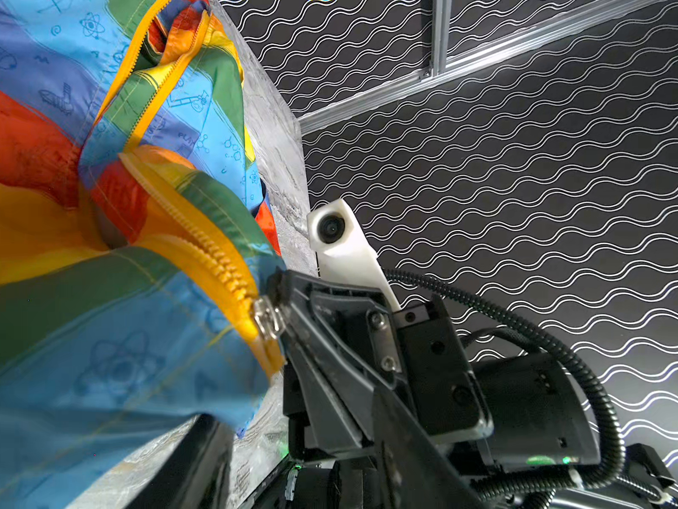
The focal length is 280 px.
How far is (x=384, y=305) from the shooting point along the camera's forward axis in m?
0.160

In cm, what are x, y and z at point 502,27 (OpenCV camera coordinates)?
(36.7, -48.1, 66.4)

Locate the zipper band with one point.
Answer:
(209, 260)

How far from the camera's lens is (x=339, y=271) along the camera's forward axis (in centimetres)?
19.5

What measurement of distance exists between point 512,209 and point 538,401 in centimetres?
57.6

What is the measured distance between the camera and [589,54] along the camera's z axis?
0.675 m

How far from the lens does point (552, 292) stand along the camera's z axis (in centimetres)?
60.8

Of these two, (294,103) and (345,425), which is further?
(294,103)

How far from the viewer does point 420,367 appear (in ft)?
0.462

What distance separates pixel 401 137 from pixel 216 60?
58.0 centimetres

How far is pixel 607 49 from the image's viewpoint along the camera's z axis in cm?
66.6

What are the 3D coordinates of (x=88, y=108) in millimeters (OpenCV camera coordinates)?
(-186, -101, 185)

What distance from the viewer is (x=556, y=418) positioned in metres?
0.168

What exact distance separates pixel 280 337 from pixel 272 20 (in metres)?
0.649

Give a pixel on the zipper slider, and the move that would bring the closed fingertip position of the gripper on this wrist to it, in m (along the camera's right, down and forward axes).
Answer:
(267,318), offset (-0.014, -0.025, 0.003)

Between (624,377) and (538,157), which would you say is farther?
(538,157)

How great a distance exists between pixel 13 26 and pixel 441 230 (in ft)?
2.306

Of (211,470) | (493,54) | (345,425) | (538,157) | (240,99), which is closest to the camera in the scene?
(211,470)

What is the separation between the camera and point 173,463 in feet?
0.201
